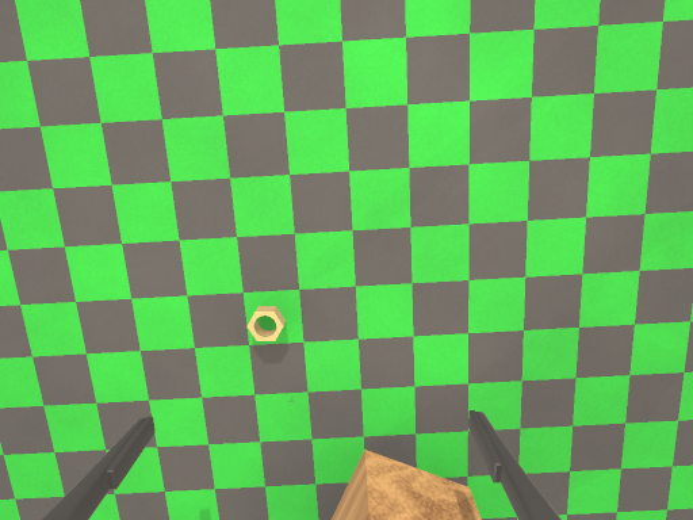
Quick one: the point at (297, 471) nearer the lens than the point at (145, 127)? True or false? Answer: False
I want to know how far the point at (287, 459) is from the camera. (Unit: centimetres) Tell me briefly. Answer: Around 14.5 centimeters.
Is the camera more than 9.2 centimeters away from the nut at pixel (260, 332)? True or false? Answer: True
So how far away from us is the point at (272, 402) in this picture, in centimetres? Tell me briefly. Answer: Roughly 14.1 centimeters from the viewpoint.
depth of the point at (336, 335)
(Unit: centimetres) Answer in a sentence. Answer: Its depth is about 13.6 centimeters.
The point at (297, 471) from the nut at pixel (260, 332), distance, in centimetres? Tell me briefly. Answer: Looks like 5.3 centimeters.
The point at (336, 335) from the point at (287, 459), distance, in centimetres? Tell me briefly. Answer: About 4.8 centimeters, straight-line.
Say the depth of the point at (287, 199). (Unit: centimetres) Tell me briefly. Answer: 12.6 centimeters, roughly.
